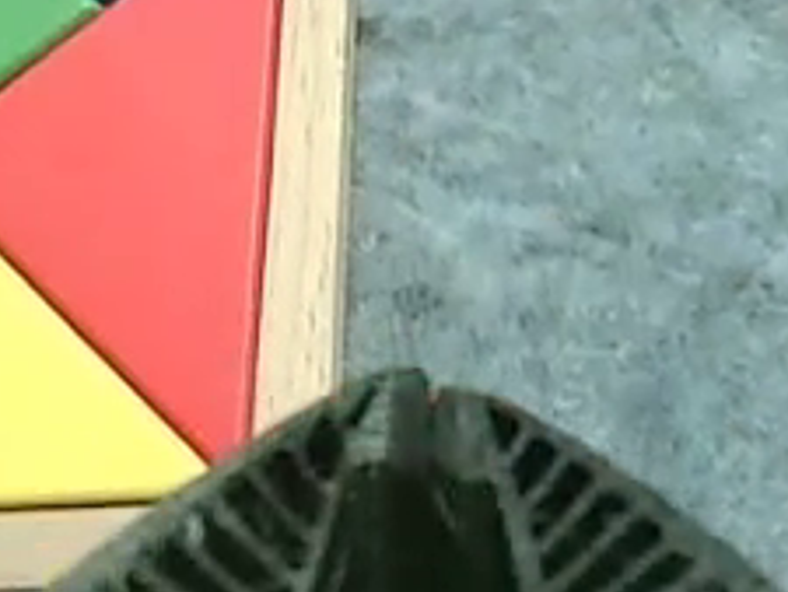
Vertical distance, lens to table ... 190 millimetres
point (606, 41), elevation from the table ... 0 millimetres
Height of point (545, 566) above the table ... 87 millimetres
